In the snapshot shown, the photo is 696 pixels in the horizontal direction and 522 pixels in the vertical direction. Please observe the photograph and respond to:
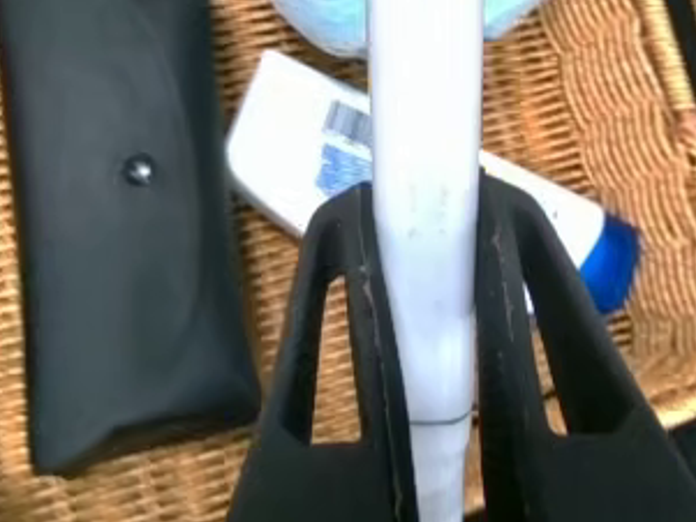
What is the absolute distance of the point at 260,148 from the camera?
252 mm

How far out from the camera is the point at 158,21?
233mm

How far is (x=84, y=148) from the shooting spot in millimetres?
225

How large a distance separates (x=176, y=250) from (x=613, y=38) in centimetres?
19.5

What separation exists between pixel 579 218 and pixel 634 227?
0.036 metres

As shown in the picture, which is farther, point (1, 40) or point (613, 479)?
point (1, 40)

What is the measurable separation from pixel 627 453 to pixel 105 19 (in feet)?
0.680

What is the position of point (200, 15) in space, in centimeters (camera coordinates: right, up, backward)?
(-4.8, 8.1, -24.2)

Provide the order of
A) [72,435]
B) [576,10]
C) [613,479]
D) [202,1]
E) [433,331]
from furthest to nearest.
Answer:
[576,10]
[202,1]
[72,435]
[433,331]
[613,479]

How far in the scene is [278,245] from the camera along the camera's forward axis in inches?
11.29

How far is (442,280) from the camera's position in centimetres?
11.0

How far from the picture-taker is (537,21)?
33.1 centimetres

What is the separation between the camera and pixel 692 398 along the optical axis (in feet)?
0.853

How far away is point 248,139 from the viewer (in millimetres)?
251

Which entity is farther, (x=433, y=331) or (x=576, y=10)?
(x=576, y=10)

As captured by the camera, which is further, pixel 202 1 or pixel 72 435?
pixel 202 1

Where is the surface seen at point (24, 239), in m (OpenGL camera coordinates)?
(-0.098, 0.007, -0.226)

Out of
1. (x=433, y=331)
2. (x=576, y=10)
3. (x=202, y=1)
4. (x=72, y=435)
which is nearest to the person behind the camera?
(x=433, y=331)

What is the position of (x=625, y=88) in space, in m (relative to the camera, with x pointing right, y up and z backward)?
(0.112, 0.070, -0.298)

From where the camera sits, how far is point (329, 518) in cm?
7.6

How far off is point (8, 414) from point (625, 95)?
0.260 meters

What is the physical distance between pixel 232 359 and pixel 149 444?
41 mm

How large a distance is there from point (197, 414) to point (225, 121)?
0.108 meters
